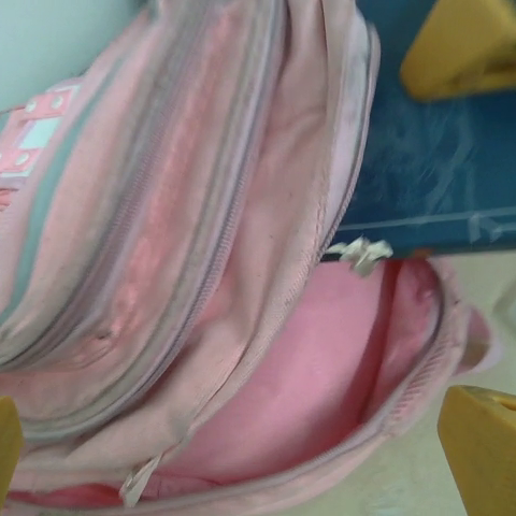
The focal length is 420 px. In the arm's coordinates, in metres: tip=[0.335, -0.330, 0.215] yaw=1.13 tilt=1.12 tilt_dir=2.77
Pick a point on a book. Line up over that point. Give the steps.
Book: at (441, 161)
Where the gripper would land: (263, 506)
Offset right in the image ~ 0.073 m
Offset up in the image ~ 0.081 m
Image right, in the arm's axes = (cos(yaw), sin(yaw)) = (cos(1.13), sin(1.13)) = (0.427, 0.904)
Image up, in the arm's axes = (-sin(yaw), cos(yaw)) = (-0.904, 0.427)
Move = offset right * image right + offset up * image up = 0.073 * (0.427, 0.904) + 0.081 * (-0.904, 0.427) = (-0.042, 0.101) m
Goal = tip + move = (0.335, -0.330) + (-0.042, 0.101) = (0.293, -0.229) m
Length of the move = sqrt((-0.042)**2 + 0.101**2) = 0.109 m
Lined up already (within 0.02 m)? 0.109 >= 0.02, so no
